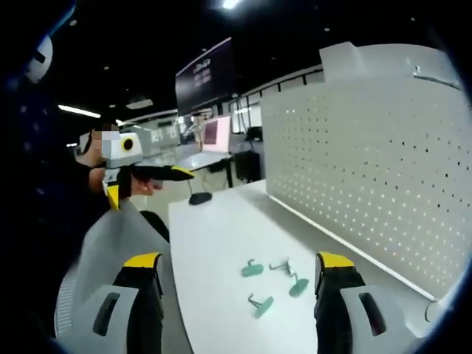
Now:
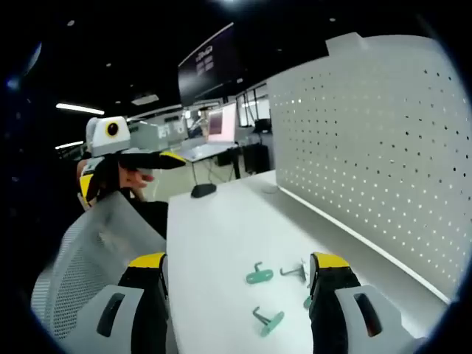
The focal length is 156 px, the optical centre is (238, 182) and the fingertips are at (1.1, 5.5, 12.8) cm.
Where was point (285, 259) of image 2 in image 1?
[273, 256]
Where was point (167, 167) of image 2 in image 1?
[177, 179]
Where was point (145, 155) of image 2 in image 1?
[157, 168]
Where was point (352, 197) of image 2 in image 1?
[336, 203]
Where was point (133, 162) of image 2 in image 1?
[145, 173]
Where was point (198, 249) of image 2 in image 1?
[199, 250]
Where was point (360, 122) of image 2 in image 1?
[350, 132]
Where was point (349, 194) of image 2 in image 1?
[334, 201]
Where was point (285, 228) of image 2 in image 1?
[273, 231]
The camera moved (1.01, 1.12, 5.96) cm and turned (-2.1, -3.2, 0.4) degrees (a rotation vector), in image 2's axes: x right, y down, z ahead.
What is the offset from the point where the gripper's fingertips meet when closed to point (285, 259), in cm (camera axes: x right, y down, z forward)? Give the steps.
In image 1: (273, 256)
Lens distortion: too large to triangulate
Estimated depth: about 25.3 cm
Right of the camera: about 8.7 cm
Down from the camera: about 14.3 cm
Offset = (right, down, depth) - fingertips = (8.7, 14.3, 25.3) - (1.1, 5.5, 12.8) = (7.6, 8.8, 12.5) cm
Would the fingertips close on that exact spot? no
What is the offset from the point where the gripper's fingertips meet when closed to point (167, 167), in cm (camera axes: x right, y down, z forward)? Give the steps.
In image 1: (177, 179)
Lens distortion: too large to triangulate
Estimated depth: about 23.8 cm
Right of the camera: about -11.8 cm
Down from the camera: about -2.5 cm
Offset = (right, down, depth) - fingertips = (-11.8, -2.5, 23.8) - (1.1, 5.5, 12.8) = (-12.9, -8.0, 11.0) cm
Would the fingertips close on that exact spot? no
